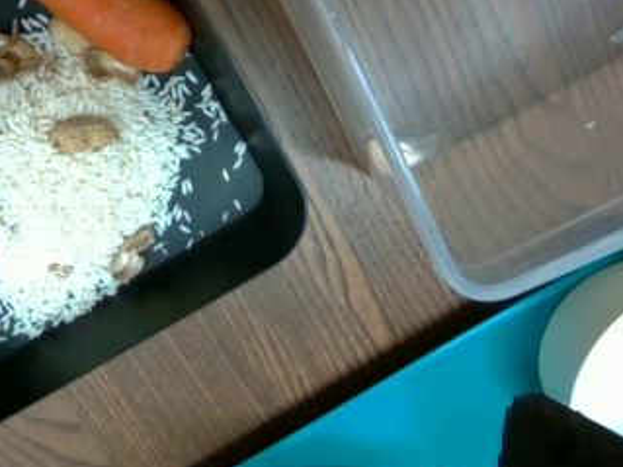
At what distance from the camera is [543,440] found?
0.09 m

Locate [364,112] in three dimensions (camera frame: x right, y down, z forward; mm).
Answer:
(15, -37, 199)

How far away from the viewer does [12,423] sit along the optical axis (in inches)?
11.98

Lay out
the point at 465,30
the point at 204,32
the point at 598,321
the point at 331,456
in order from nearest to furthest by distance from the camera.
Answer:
1. the point at 204,32
2. the point at 465,30
3. the point at 598,321
4. the point at 331,456

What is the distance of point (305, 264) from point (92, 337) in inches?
4.19

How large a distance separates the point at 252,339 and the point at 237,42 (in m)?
0.14

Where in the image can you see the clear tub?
(514, 36)

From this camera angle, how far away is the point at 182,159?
27.5 centimetres

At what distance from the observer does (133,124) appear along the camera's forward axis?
261mm

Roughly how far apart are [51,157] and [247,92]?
8.6 centimetres

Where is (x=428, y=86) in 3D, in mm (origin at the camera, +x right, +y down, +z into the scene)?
(52, -67, 297)

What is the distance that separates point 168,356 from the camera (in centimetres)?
31.2

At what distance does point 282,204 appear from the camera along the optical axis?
0.28 m

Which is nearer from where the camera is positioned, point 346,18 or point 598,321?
point 346,18

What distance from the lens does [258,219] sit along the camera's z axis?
0.958 feet

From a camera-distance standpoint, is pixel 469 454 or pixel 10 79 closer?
pixel 10 79

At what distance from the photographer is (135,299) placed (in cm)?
28.7

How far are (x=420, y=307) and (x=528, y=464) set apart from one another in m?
0.24
